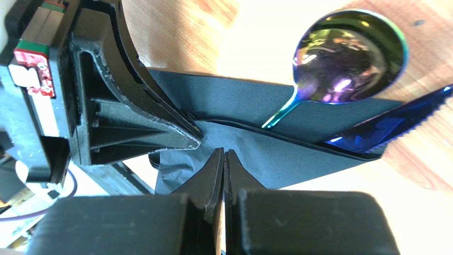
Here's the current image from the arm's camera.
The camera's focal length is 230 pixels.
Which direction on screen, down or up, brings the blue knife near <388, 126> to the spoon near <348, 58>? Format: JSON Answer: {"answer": "up"}
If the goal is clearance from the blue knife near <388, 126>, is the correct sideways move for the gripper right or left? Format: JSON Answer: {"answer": "left"}
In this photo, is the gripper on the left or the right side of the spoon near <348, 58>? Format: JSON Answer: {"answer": "left"}
